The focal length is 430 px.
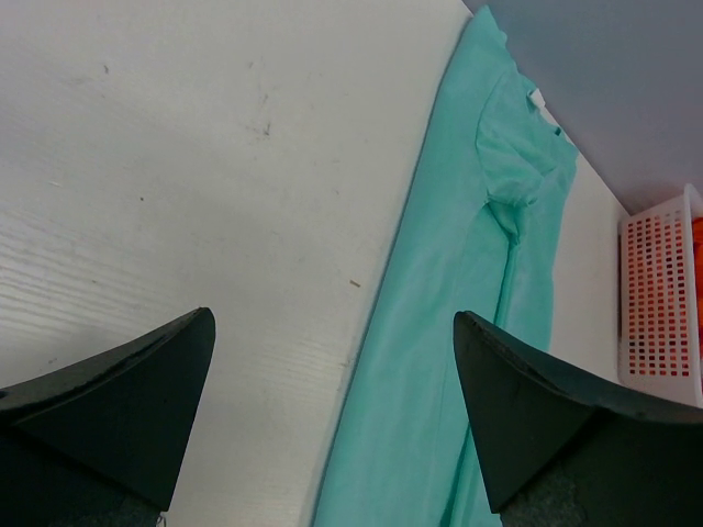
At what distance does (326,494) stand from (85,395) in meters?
0.244

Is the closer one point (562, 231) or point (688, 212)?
point (562, 231)

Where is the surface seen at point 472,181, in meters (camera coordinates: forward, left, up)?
(0.434, -0.124, 0.087)

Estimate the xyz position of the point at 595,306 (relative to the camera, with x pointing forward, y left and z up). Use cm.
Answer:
(62.4, -35.9, -5.6)

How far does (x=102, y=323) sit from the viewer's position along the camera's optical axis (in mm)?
210

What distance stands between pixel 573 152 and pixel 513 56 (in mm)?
156

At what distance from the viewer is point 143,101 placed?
0.234 metres

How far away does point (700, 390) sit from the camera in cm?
55.7

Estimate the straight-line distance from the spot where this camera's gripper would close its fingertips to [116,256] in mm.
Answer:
134

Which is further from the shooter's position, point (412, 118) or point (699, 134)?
point (699, 134)

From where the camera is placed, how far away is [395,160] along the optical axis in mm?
366

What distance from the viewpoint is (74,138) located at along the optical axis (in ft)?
0.690

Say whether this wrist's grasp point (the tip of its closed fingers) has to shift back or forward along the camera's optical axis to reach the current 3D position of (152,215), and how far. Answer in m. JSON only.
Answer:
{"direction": "forward", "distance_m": 0.082}

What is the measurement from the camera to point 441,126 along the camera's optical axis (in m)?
0.411

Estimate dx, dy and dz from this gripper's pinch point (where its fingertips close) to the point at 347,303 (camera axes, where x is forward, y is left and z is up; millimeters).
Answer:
(166, -4, -8)

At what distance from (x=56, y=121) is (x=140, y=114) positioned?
0.131ft

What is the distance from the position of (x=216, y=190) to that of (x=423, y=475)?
26.4 centimetres

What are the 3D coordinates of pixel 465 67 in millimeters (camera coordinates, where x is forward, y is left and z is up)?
(441, -119, 206)

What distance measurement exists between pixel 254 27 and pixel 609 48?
415mm

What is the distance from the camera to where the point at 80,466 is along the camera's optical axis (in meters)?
0.076

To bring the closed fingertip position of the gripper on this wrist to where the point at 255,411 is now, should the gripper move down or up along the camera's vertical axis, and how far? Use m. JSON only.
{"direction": "down", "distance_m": 0.069}

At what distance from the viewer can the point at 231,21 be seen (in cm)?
27.5

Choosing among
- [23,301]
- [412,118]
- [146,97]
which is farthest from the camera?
[412,118]

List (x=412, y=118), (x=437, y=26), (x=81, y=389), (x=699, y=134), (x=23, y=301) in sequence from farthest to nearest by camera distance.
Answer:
(x=699, y=134) → (x=437, y=26) → (x=412, y=118) → (x=23, y=301) → (x=81, y=389)

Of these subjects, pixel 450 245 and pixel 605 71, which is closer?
pixel 450 245

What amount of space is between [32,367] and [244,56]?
0.215 metres

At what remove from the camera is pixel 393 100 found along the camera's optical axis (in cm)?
37.3
